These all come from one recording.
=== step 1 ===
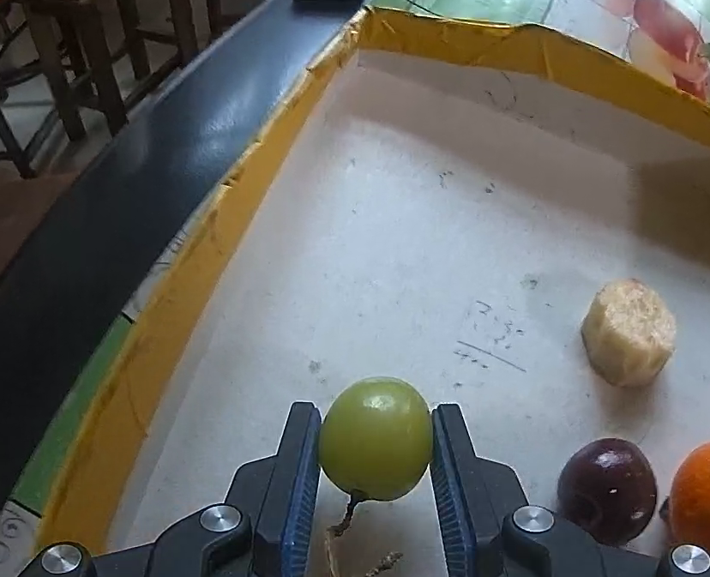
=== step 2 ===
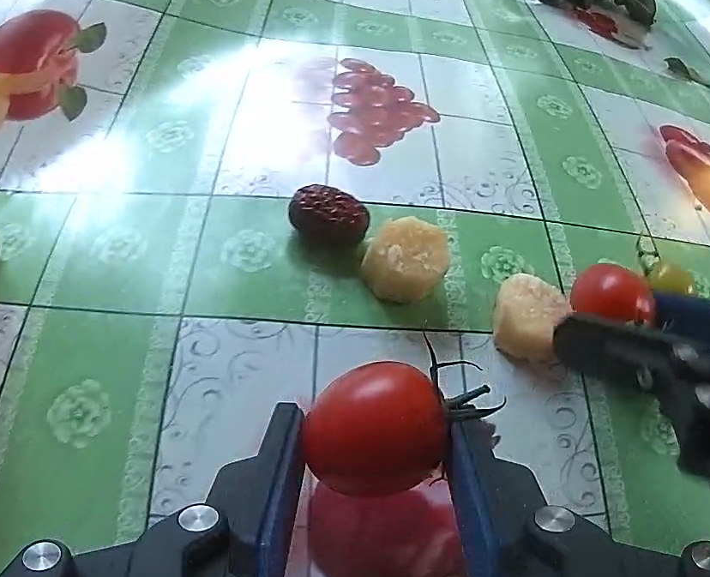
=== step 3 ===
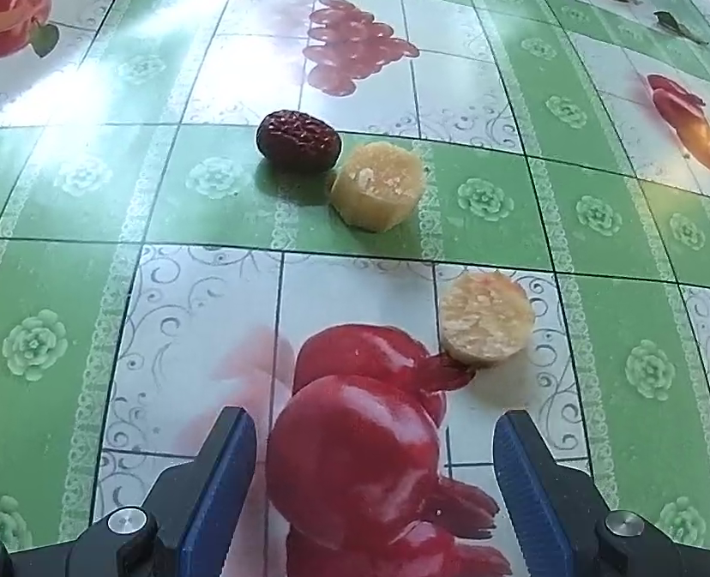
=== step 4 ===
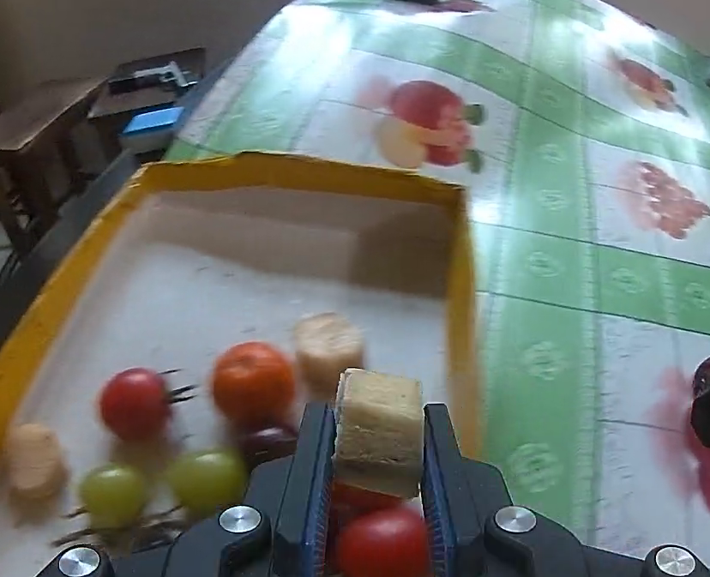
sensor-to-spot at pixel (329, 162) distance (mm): 269
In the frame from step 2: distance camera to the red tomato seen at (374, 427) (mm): 103
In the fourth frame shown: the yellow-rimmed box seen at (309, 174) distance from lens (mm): 274
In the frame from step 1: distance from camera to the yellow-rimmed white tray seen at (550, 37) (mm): 172
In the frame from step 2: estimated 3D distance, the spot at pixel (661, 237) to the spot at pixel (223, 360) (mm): 208
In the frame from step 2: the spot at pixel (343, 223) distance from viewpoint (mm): 187
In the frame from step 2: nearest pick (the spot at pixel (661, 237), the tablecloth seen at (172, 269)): tablecloth seen at (172, 269)
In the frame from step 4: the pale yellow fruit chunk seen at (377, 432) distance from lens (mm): 105
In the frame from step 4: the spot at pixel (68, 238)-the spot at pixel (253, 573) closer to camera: spot at pixel (253, 573)
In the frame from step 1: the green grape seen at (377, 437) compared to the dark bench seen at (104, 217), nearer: green grape
